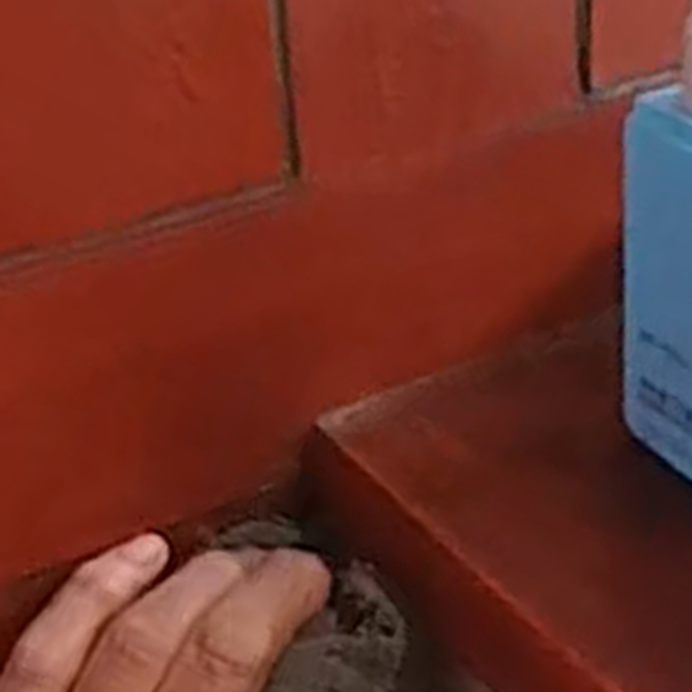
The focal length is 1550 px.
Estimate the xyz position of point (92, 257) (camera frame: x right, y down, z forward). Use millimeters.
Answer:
(-56, -20, 344)

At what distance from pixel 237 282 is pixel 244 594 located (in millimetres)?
73

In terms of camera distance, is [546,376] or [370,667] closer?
[370,667]

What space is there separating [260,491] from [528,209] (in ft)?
0.319

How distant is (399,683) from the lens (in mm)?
357

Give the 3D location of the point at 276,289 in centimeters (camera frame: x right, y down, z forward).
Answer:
(-1.7, -1.3, 37.0)

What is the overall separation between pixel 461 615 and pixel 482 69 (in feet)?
0.426

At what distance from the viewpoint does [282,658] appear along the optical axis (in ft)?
1.168

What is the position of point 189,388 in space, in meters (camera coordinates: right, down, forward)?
(-0.037, 0.010, 0.368)

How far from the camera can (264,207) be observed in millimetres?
359

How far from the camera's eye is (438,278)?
390mm

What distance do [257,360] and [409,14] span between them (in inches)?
3.47

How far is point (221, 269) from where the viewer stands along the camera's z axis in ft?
1.181

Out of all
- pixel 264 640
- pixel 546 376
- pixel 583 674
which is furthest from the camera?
pixel 546 376

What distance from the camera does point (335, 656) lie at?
35.6 cm

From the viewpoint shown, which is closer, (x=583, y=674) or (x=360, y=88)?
(x=583, y=674)

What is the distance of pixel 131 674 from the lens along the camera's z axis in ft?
1.147

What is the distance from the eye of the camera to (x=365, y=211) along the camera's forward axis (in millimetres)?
373

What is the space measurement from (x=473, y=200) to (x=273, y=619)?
113 mm

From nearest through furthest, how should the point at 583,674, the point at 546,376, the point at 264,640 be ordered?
1. the point at 583,674
2. the point at 264,640
3. the point at 546,376

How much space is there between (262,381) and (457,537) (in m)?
0.065

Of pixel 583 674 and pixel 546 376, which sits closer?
pixel 583 674

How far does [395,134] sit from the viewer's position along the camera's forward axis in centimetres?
36.9
